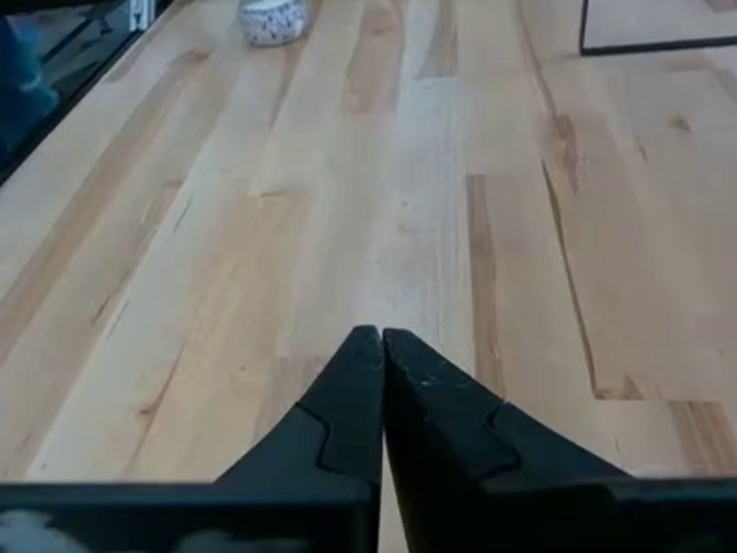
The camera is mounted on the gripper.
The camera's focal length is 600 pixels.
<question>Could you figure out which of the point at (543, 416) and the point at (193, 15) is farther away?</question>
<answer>the point at (193, 15)</answer>
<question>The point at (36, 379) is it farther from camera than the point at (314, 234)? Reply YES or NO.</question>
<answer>NO</answer>
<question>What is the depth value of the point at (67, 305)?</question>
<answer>12.2 in</answer>
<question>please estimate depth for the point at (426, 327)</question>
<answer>10.7 in</answer>
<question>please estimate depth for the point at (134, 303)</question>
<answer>12.0 in</answer>
